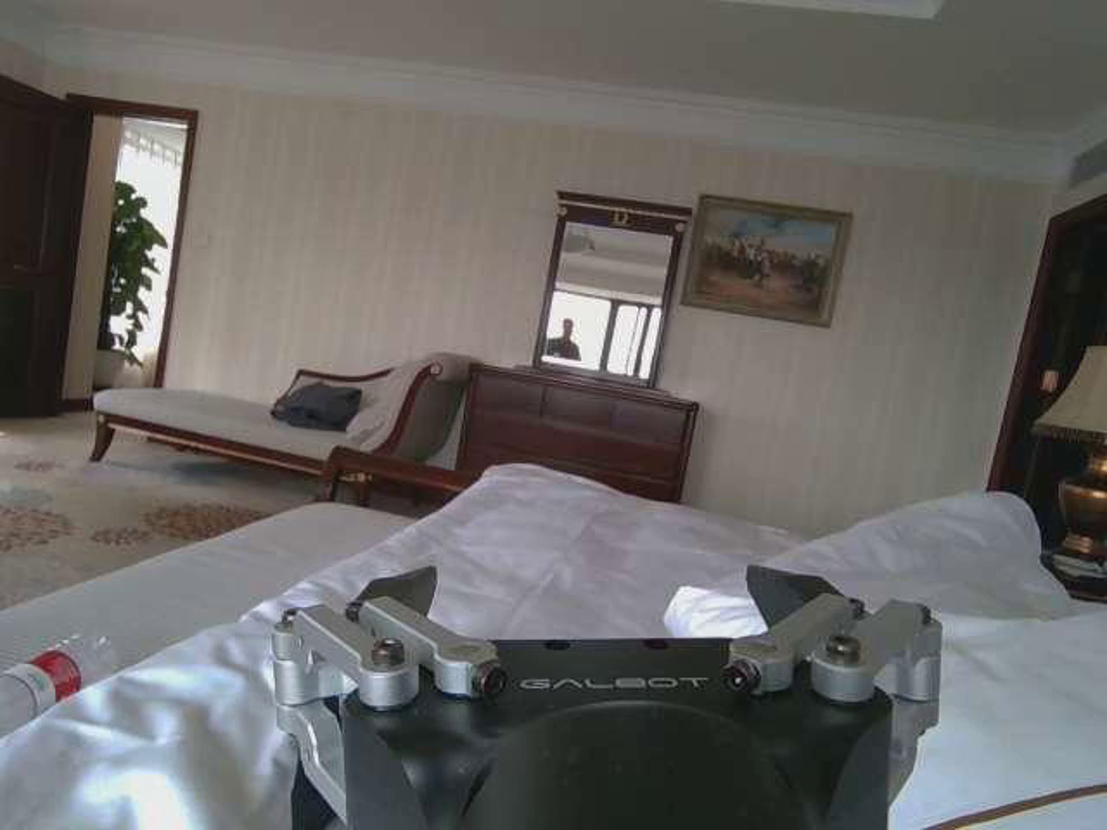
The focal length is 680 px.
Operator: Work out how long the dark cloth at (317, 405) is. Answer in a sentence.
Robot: I'd guess 0.42 m.
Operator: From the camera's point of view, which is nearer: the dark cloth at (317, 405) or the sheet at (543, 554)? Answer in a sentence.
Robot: The sheet is nearer.
